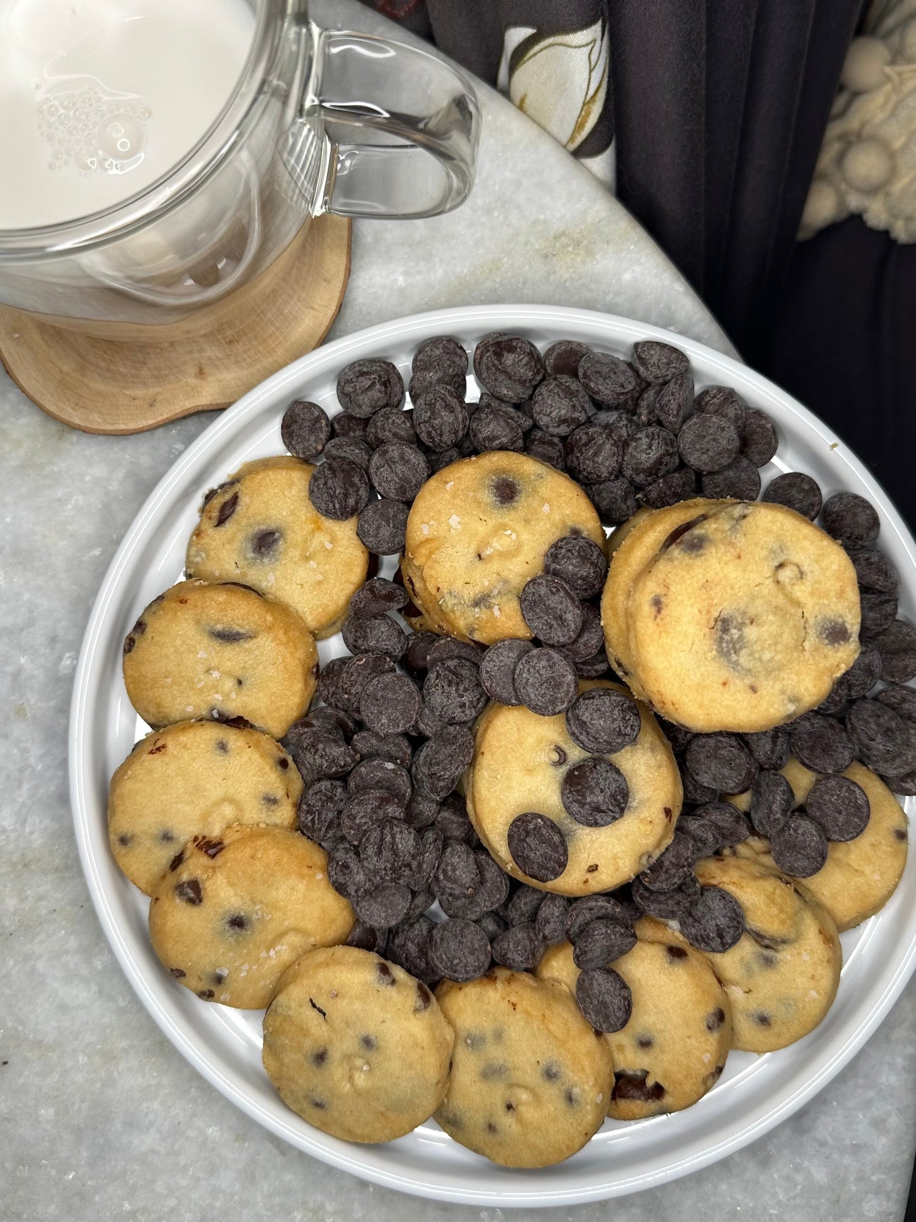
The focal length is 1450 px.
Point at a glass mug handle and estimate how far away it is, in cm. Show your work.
Pixel: (393, 125)
Edges: (340, 32), (435, 213)
Apparent size = sqrt((435 - 340)^2 + (213 - 32)^2) = 204 px
Physical size: about 4.3 cm
Distance from the camera = focal length * physical size / apparent size = 1450 * 4.3 / 204 = 30.6 cm
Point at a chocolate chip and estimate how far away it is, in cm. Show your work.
Pixel: (442, 760)
Edges: (420, 792), (464, 728)
Apparent size = sqrt((464 - 420)^2 + (792 - 728)^2) = 78 px
Physical size: about 1.9 cm
Distance from the camera = focal length * physical size / apparent size = 1450 * 1.9 / 78 = 35.3 cm
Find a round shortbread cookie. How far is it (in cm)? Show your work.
Pixel: (744, 621)
Edges: (649, 694), (837, 545)
Apparent size = sqrt((837 - 649)^2 + (694 - 545)^2) = 240 px
Physical size: about 5.4 cm
Distance from the camera = focal length * physical size / apparent size = 1450 * 5.4 / 240 = 32.6 cm
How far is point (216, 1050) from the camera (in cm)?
36.4
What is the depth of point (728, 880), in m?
0.361
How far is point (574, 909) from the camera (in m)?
0.356
